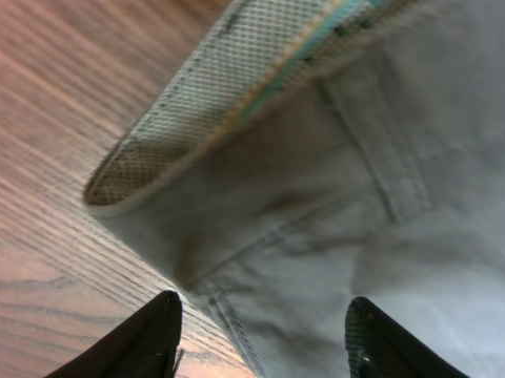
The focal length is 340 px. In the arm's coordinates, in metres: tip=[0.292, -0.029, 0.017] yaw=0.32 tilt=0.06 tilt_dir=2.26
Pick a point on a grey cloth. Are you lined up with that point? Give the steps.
Grey cloth: at (402, 189)
Going straight down, the gripper lands at: (264, 274)
Error right in the image ≈ 0.040 m
Error up in the image ≈ 0.030 m
Image right, in the arm's axes = (cos(yaw), sin(yaw)) = (cos(0.32), sin(0.32)) = (0.949, 0.315)
Image up, in the arm's axes = (-sin(yaw), cos(yaw)) = (-0.315, 0.949)
Move = error right × image right + error up × image up = 0.040 × (0.949, 0.315) + 0.030 × (-0.315, 0.949) = (0.029, 0.041) m
New position = tip + move = (0.292, -0.029) + (0.029, 0.041) = (0.321, 0.012) m
Length of the move = √(0.029² + 0.041²) = 0.050 m
Lined up (within 0.02 m)? 0.050 ≥ 0.02, so no
